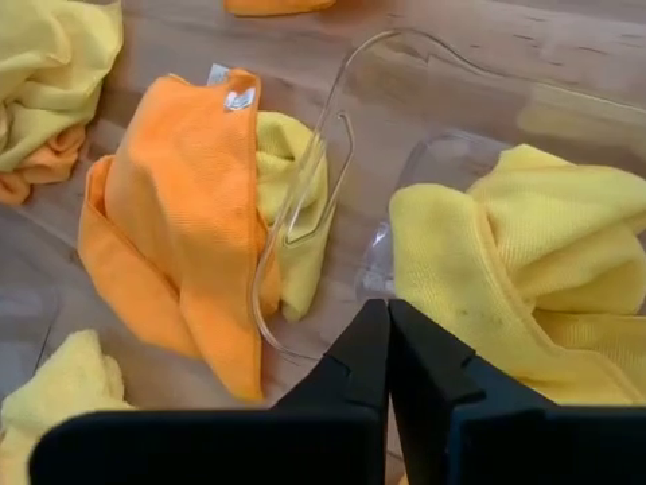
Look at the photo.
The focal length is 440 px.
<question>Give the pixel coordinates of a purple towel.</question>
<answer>There isn't a purple towel in this view.</answer>
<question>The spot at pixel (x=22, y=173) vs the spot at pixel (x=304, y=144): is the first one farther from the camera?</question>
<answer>Yes.</answer>
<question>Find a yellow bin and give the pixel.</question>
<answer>I don't see the yellow bin anywhere in the frame.</answer>
